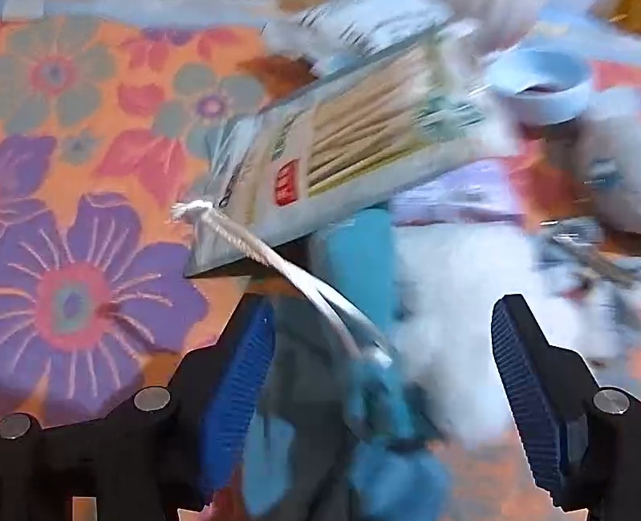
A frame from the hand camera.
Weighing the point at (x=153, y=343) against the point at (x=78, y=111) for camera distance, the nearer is the point at (x=153, y=343).
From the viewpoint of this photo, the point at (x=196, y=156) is 239 mm away.
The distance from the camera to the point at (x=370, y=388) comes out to 141 mm.
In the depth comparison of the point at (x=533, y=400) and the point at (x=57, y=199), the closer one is the point at (x=533, y=400).
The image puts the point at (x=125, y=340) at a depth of 185 mm.
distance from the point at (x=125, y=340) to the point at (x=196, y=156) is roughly 101 mm
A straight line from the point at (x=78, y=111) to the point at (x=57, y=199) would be 64 mm long.
